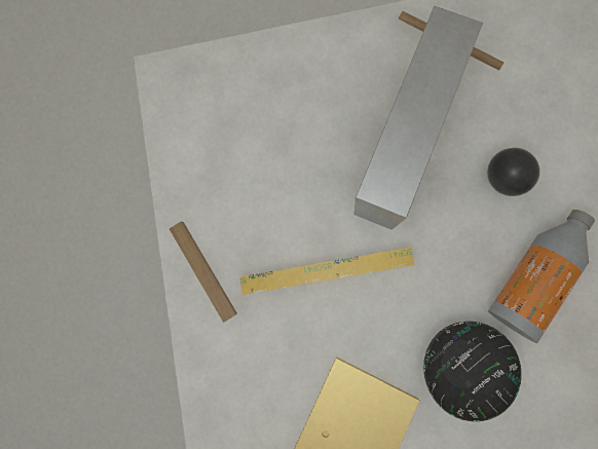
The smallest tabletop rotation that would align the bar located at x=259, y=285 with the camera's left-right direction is 9 deg.
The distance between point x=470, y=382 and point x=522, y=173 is 28.9 centimeters.
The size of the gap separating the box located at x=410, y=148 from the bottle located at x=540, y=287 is 16.2 centimeters.
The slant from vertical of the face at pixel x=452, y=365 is 90 deg.
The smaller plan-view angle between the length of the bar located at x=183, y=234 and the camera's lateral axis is 58 deg.
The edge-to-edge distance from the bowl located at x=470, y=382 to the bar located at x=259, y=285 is 9.0 centimeters.
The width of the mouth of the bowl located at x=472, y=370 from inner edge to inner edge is 11.9 centimeters.
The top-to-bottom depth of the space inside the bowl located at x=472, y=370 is 3.7 centimeters.
